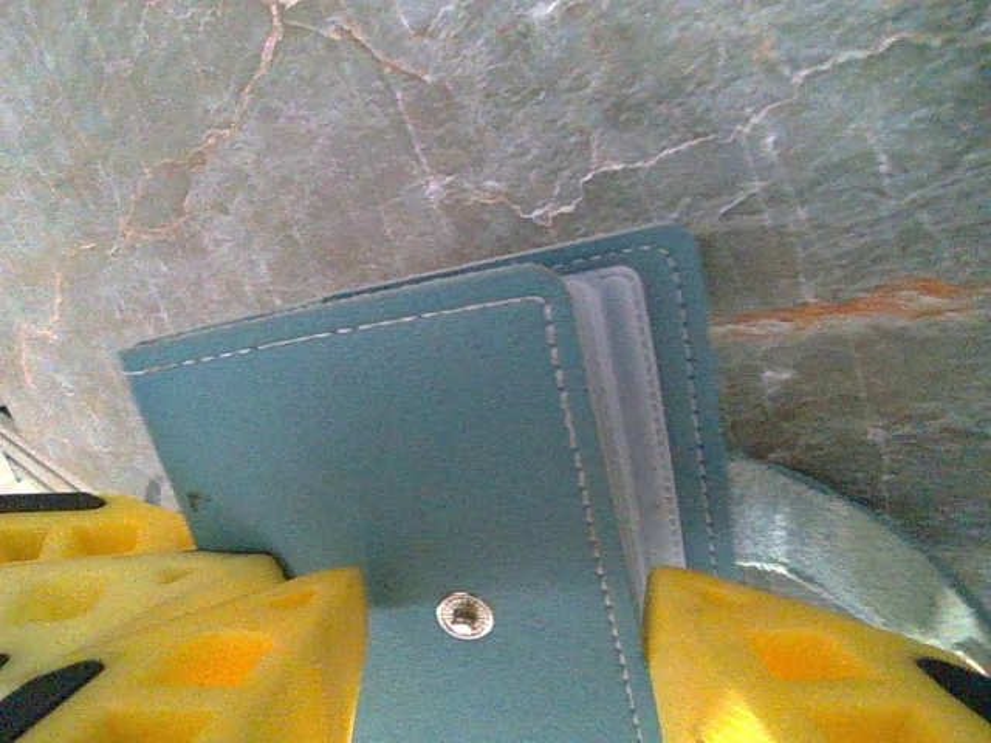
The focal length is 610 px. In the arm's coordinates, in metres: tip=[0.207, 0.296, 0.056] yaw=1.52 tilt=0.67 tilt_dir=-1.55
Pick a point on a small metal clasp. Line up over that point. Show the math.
Small metal clasp: pixel (465, 615)
Spot straight below the gripper: (504, 594)
Error right in the image ≈ -0.003 m
Error up in the image ≈ -0.001 m
Image right, in the arm's axes = (cos(yaw), sin(yaw)) = (cos(1.52), sin(1.52)) = (0.051, 0.999)
Image up, in the arm's axes = (-sin(yaw), cos(yaw)) = (-0.999, 0.051)
Move = error right × image right + error up × image up = -0.003 × (0.051, 0.999) + (-0.001) × (-0.999, 0.051) = (0.001, -0.003) m
New position = tip + move = (0.207, 0.296) + (0.001, -0.003) = (0.208, 0.293) m
Length of the move = √(0.001² + (-0.003)²) = 0.003 m
Lined up before the move (within 0.02 m)? 0.003 < 0.02, so yes
